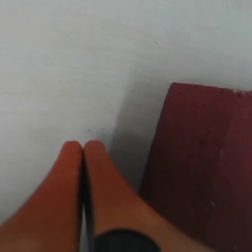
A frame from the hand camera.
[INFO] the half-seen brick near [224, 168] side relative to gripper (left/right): right
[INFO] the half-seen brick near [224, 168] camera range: 10.6cm
